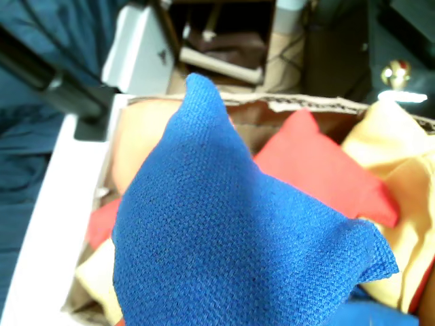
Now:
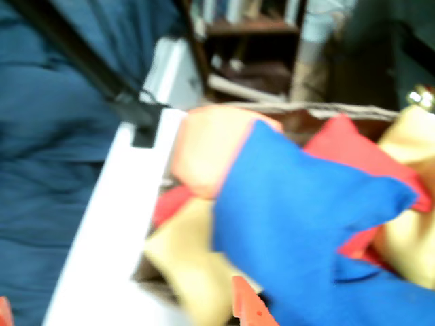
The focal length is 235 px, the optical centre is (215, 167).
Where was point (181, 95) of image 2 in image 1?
[150, 70]
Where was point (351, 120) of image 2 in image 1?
[314, 114]
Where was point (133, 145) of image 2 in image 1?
[78, 138]
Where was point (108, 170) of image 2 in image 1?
[54, 166]
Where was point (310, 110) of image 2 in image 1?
[269, 102]
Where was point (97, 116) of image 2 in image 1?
[45, 101]
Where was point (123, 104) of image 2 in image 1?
[55, 93]
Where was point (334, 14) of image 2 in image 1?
out of view
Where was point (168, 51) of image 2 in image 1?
[132, 21]
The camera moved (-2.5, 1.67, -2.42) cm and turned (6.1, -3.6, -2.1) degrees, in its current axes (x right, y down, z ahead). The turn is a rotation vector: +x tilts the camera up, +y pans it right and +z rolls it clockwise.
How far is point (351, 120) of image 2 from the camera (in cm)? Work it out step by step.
Same point in image 1: (314, 114)
Lens distortion: small
With the camera's turn undone = (314, 114) rotated by (-6.1, 3.6, 2.1) degrees = (331, 143)
Shift in y = 143 - 120 = 23 px
Pixels from centre = 143 - 167 = -24 px
Depth = (focal length * move down - pixels from centre * move ahead) / shift = (235 * 1.67 - (-24) * (-2.42)) / 23 = (392.45 - 58.08) / 23 = 334.37 / 23 = 14.5 cm
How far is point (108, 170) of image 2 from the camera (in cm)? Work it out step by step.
Same point in image 1: (54, 166)
Lens distortion: small
With the camera's turn undone = (54, 166) rotated by (-6.1, 3.6, 2.1) degrees = (74, 185)
Shift in x = 74 - 108 = -34 px
Pixels from centre = 74 - 215 = -141 px
Depth = (focal length * move right - pixels from centre * move ahead) / shift = (235 * (-2.5) - (-141) * (-2.42)) / (-34) = (-587.5 - 341.22) / (-34) = -928.72 / (-34) = 27.3 cm
